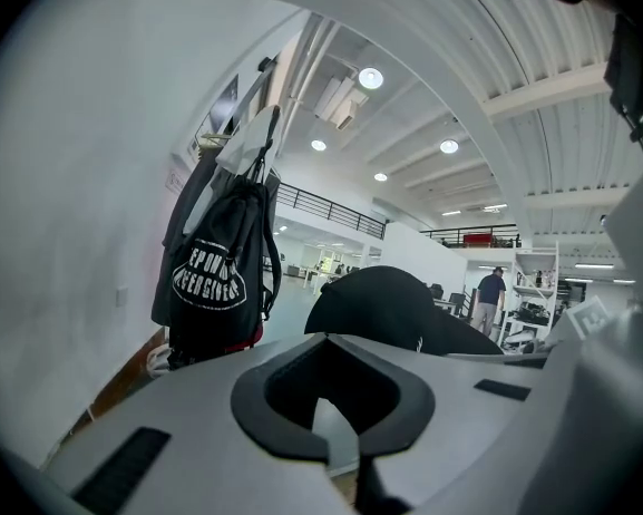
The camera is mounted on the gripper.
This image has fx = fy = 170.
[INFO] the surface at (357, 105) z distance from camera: 3437 mm
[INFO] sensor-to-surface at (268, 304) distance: 527 mm
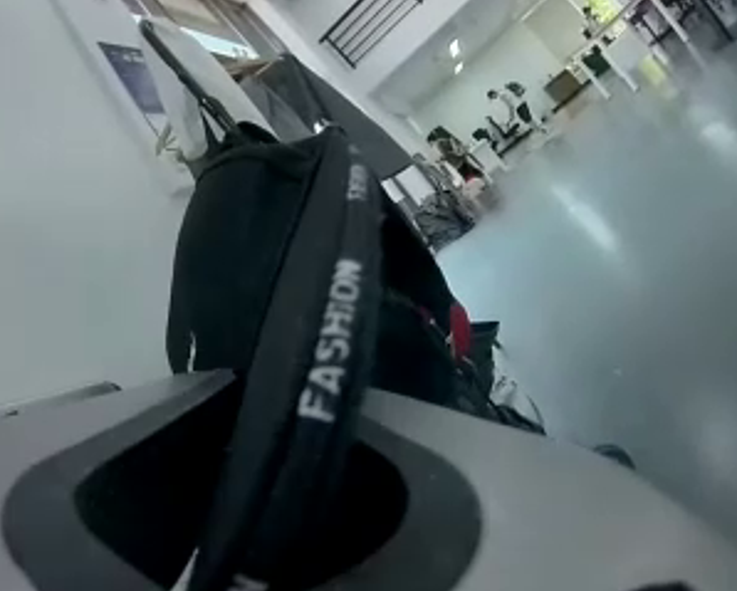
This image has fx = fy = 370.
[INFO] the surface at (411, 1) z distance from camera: 4689 mm
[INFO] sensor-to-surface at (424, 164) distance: 5176 mm
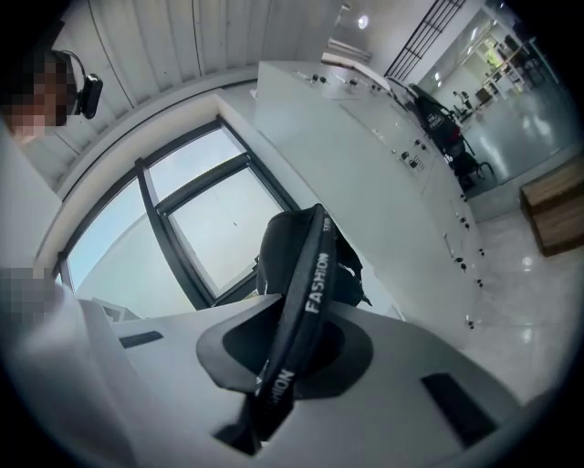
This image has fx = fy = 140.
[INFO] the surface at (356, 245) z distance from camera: 722 mm
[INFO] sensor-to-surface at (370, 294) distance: 853 mm
